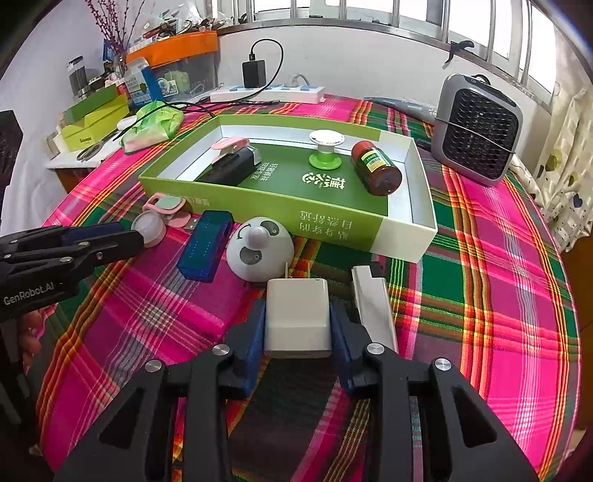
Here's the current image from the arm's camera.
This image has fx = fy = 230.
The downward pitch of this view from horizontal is 50°.
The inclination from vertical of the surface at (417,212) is 4°.
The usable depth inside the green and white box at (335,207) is 1.3 inches.
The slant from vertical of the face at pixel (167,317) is 90°.
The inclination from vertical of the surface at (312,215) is 1°.
